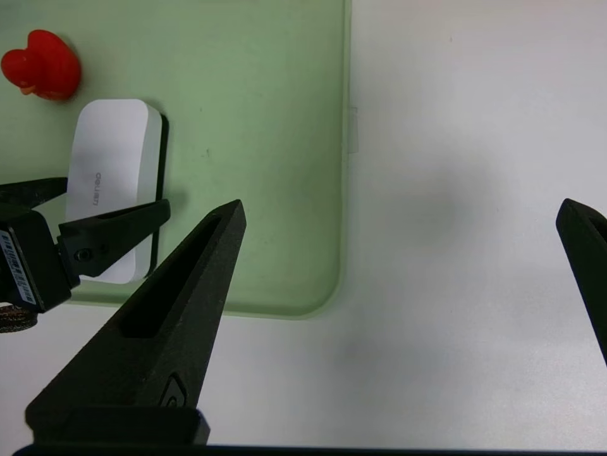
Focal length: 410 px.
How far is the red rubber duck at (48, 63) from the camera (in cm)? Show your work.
Real size ~ 4.9 cm
Endpoints: (22, 92), (66, 44)
Apparent size = sqrt((66 - 22)**2 + (92 - 44)**2) = 65 px
Depth = focal length * real size / apparent size = 410 * 4.9 / 65 = 30.9 cm
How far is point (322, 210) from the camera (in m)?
0.276
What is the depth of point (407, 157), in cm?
26.5
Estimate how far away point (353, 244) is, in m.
0.272
